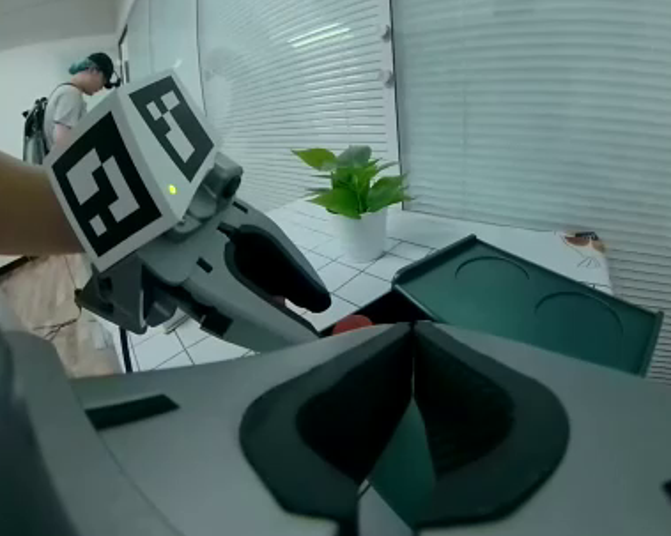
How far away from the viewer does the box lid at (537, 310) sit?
Roughly 21.7 centimeters.
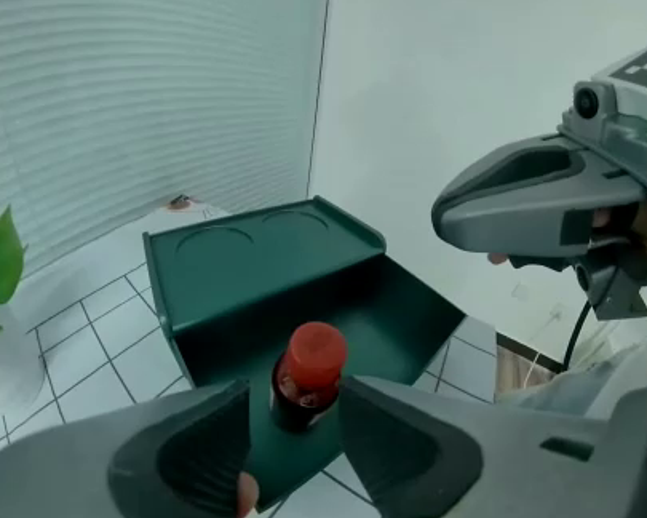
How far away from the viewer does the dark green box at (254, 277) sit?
Roughly 21.6 centimeters.
